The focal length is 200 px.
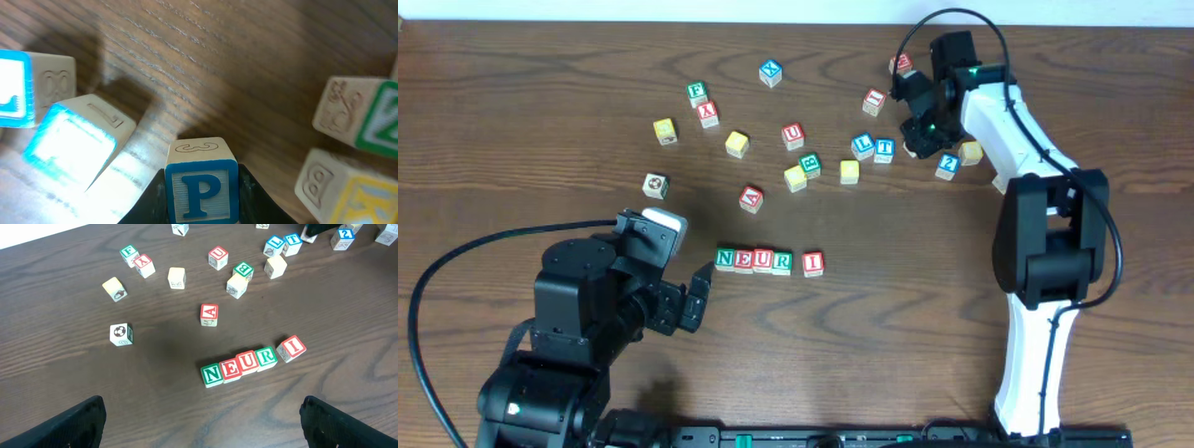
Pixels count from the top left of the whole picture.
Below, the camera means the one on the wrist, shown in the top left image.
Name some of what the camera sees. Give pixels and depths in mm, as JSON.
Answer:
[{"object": "blue-faced block", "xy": [78, 140], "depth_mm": 82}, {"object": "green-lettered block", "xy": [364, 112], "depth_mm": 83}]

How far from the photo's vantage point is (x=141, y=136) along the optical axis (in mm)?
113

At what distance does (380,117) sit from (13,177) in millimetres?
188

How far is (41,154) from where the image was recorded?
0.082 meters

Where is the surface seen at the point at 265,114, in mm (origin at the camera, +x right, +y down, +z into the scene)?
(38, 2, 112)

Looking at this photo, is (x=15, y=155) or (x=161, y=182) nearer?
(x=161, y=182)

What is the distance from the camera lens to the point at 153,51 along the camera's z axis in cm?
10.3

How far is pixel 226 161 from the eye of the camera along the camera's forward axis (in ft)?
0.256

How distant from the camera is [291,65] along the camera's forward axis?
4.19 inches

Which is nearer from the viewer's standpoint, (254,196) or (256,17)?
(254,196)

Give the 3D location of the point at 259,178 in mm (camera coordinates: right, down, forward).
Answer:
(37, 40, 119)

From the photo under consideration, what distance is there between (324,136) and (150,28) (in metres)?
0.112

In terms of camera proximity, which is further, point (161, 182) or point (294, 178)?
point (294, 178)

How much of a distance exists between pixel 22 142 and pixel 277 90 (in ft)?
0.474

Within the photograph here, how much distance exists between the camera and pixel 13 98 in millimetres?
78

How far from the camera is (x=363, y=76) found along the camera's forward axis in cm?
10.8

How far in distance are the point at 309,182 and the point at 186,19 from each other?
108 mm

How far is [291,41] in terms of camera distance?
0.341ft
